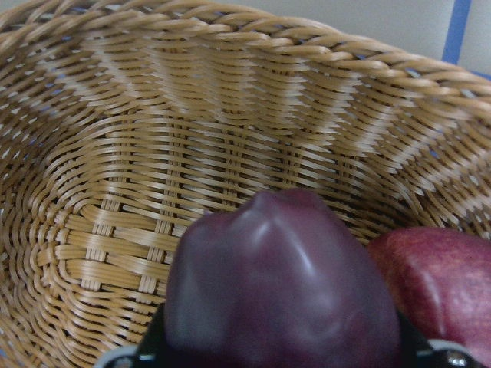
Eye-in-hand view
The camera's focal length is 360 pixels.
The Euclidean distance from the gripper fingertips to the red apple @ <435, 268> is 70 mm.
